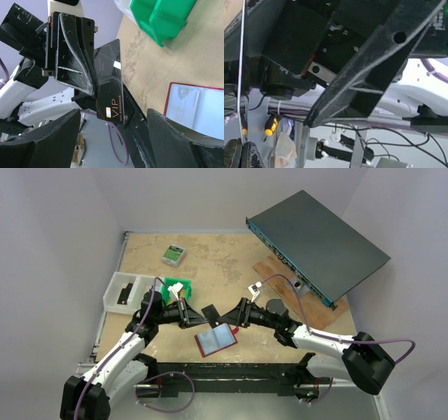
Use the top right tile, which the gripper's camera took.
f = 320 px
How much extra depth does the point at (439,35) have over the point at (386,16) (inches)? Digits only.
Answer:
3.2
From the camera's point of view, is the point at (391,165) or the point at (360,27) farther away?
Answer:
point at (391,165)
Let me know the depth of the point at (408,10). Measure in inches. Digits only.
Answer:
8.5
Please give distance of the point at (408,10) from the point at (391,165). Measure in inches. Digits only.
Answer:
28.2
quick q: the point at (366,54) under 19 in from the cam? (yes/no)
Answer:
yes
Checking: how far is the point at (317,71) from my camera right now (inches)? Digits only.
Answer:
10.2
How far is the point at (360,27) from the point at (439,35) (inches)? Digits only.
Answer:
4.0
